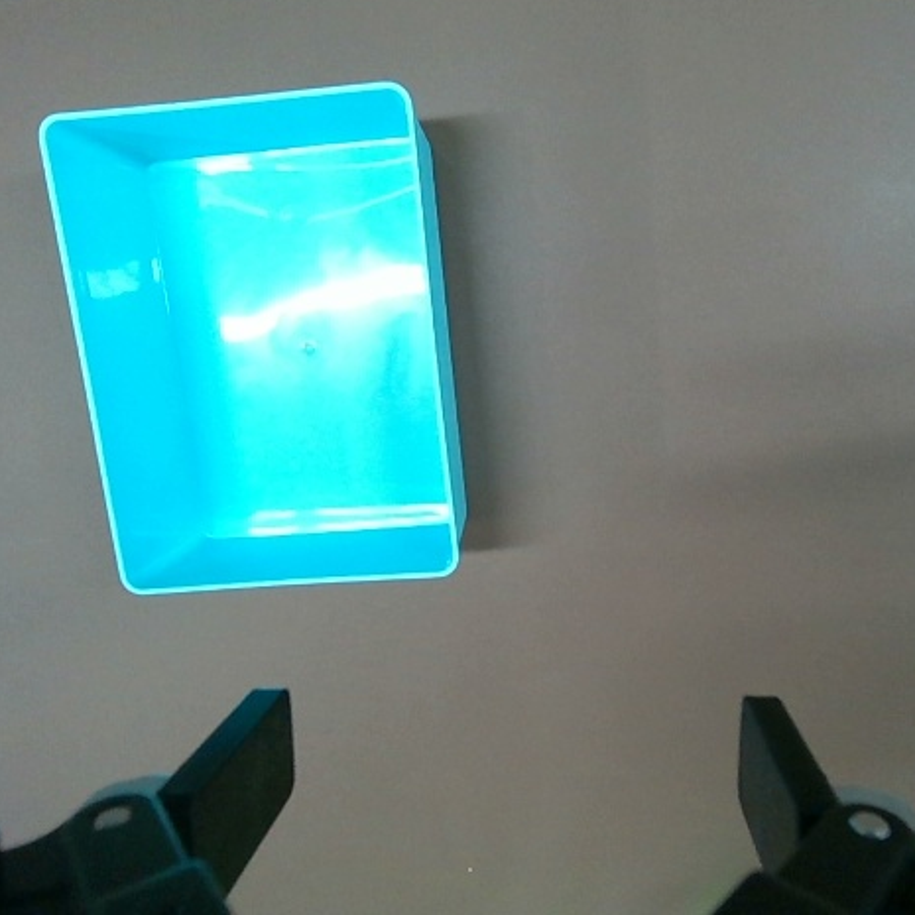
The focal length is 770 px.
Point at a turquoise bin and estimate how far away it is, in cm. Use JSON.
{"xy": [250, 244], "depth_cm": 58.4}
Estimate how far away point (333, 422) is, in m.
0.606
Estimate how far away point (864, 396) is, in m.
0.592
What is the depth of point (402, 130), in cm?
55.5
